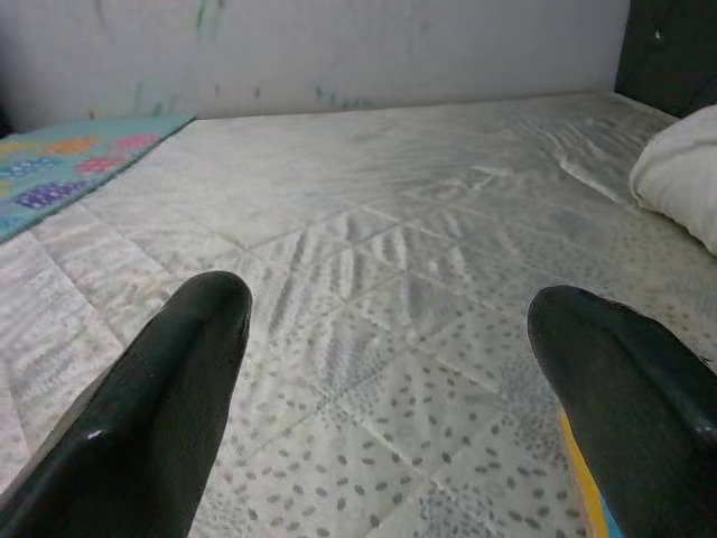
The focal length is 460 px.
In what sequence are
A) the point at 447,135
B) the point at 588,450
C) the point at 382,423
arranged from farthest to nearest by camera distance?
the point at 447,135 → the point at 382,423 → the point at 588,450

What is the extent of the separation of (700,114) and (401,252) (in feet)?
1.477

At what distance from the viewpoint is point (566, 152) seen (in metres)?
0.896

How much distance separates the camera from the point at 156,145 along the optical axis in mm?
1148

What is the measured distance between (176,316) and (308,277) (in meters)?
0.474

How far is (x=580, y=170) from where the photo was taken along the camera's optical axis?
0.814m

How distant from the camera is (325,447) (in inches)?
13.43

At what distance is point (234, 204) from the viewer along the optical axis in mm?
775

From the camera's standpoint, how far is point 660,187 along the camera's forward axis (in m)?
0.593

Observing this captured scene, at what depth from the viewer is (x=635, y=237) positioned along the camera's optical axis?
601mm

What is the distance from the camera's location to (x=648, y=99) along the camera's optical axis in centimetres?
111.9

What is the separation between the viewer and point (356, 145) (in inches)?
40.34

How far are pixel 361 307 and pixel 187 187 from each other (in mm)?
538

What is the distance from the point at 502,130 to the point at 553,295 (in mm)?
1042

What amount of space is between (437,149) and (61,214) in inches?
28.46

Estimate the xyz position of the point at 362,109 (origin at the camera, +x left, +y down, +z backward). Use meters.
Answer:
(0.001, -0.472, -1.355)

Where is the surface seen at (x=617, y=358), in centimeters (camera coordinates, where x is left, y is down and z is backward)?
(-4.1, 1.5, -7.3)

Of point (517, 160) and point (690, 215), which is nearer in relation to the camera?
point (690, 215)

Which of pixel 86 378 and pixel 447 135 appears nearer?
pixel 86 378

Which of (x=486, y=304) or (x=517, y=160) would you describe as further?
(x=517, y=160)

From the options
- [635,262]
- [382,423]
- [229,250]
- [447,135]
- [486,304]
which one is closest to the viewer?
[382,423]

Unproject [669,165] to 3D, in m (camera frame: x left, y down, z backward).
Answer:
(-0.395, -0.133, -0.586)

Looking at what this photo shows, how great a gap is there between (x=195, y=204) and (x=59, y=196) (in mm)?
298
